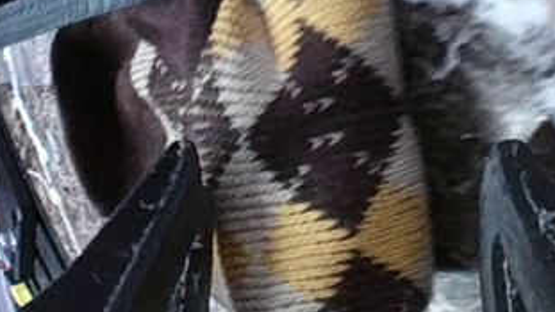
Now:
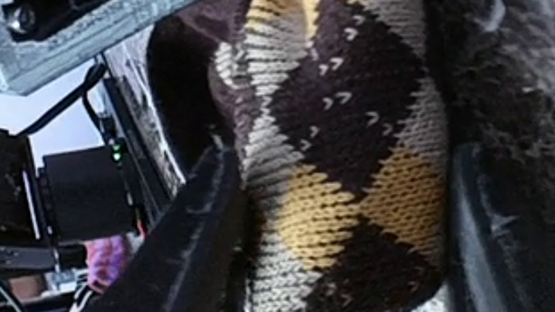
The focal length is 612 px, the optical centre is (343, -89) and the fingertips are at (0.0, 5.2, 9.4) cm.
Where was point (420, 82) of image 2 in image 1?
[398, 121]
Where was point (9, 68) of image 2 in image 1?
out of view
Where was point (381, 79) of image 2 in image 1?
[367, 120]
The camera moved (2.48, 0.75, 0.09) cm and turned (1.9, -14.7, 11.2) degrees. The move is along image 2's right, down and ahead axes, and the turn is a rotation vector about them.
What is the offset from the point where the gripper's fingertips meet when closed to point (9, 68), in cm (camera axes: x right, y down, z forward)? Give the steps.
In image 1: out of view, so can't triangulate
Estimated depth ≈ 12.9 cm
Right of the camera ≈ -8.0 cm
Down from the camera ≈ 3.8 cm
Offset = (right, down, depth) − fingertips = (-8.0, 3.8, 12.9) − (0.0, 5.2, 9.4) = (-8.0, -1.4, 3.5) cm
Would the fingertips close on that exact spot? no
